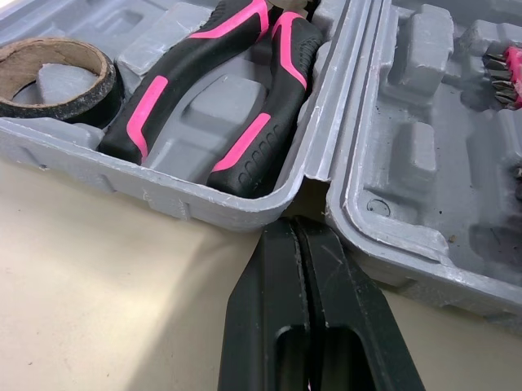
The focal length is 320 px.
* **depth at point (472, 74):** 139 mm
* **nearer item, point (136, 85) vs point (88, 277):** Point (88, 277)
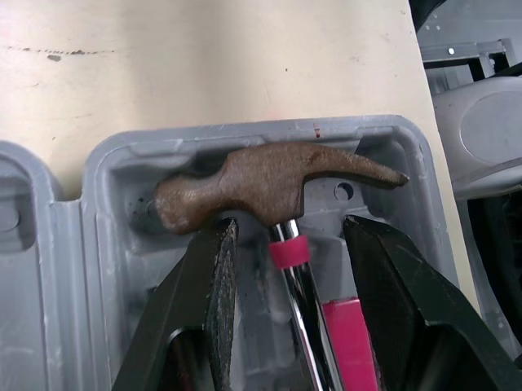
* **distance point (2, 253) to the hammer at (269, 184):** 74 mm
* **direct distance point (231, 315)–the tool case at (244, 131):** 55 mm
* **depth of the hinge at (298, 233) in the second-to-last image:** 81 mm
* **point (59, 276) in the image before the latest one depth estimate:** 89 mm
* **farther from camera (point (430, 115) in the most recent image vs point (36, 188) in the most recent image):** Point (430, 115) in the most recent image
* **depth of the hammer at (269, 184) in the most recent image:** 91 mm
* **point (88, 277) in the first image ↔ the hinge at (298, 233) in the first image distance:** 60 mm
